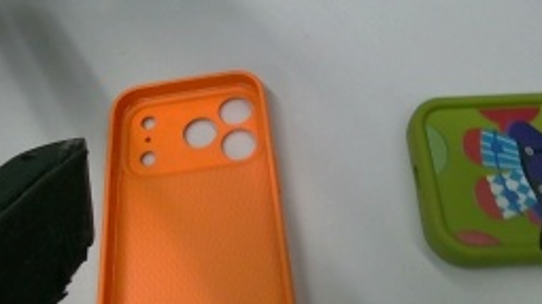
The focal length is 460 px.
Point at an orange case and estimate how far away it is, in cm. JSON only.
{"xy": [196, 300], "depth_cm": 18.3}
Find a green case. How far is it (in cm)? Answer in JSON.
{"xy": [483, 139], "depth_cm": 20.0}
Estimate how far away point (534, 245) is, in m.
0.174
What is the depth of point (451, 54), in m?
0.241
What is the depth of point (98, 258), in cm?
19.7
